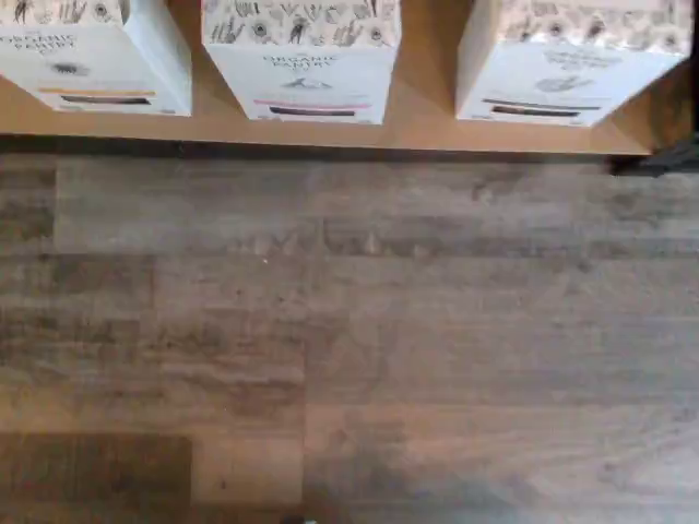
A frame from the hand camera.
> Where in the image do you see the wood floor, and how far from the camera (in cm)?
column 350, row 349, 65 centimetres
